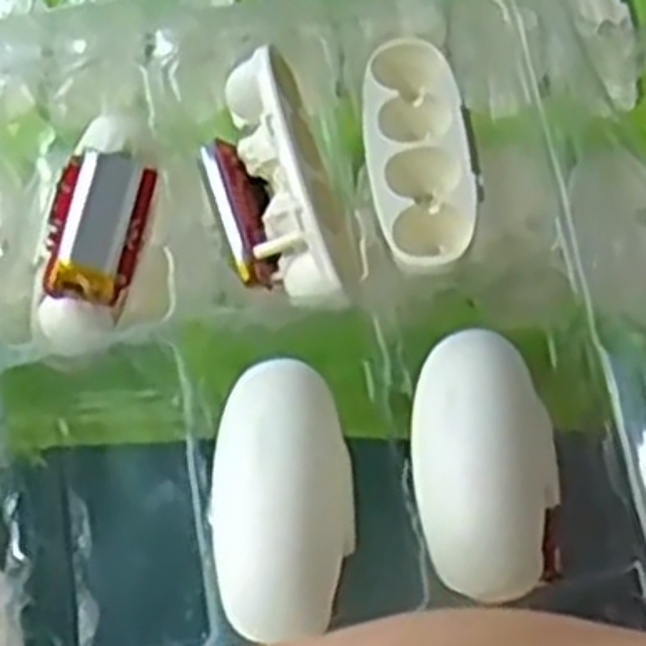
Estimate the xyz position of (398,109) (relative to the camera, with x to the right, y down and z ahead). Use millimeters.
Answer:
(18, -51, 288)

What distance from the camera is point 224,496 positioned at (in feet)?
0.79

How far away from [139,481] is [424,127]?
4.26 inches

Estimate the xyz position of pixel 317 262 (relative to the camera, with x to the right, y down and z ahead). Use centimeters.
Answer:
(-0.1, -1.4, 27.6)

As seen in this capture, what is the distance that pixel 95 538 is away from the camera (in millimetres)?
287

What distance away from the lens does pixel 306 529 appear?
238mm

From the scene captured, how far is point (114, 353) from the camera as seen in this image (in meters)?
0.27

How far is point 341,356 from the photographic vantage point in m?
0.30

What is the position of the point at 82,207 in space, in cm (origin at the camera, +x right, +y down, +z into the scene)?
(-5.4, -2.6, 27.7)

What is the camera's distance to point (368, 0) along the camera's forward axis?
0.40 meters

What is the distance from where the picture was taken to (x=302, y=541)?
23.6cm

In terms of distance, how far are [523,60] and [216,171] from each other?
0.439 ft

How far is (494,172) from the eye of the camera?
0.34m

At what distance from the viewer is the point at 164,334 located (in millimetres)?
264

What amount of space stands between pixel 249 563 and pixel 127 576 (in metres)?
0.06

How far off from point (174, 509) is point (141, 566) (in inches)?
0.59
